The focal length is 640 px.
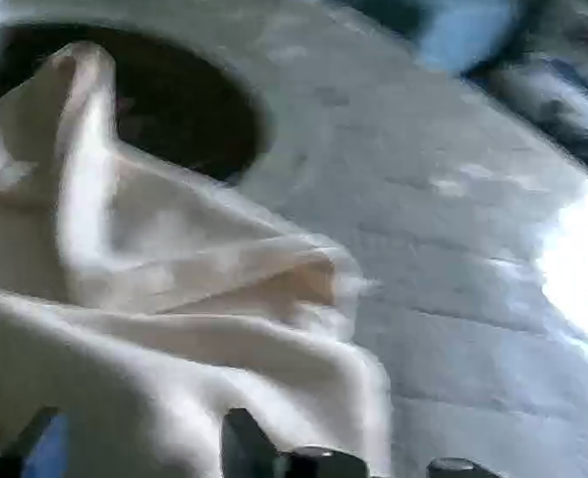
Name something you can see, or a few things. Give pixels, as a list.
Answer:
- garment (125,327)

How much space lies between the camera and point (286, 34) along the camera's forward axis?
1.729 ft

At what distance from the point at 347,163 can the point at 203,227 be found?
13.0 cm

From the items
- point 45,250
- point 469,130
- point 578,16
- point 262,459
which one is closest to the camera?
point 262,459

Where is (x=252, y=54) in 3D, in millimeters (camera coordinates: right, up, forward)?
(-28, 140, 479)

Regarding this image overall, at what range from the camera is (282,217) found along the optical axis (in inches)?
13.14

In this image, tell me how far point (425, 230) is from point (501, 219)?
6.9cm

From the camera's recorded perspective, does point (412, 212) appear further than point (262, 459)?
Yes

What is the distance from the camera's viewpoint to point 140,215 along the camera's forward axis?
0.957ft

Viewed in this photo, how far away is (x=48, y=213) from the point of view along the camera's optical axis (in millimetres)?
271

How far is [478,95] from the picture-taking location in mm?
548

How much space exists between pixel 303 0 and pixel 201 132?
0.293 metres

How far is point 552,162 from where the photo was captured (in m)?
0.494

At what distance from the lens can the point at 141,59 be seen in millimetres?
430

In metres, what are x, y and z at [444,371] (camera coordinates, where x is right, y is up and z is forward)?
(0.070, -0.059, 0.286)

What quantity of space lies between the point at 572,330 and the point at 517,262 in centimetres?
5.4

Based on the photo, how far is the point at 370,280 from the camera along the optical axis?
31.8cm

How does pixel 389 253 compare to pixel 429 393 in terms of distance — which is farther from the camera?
pixel 389 253
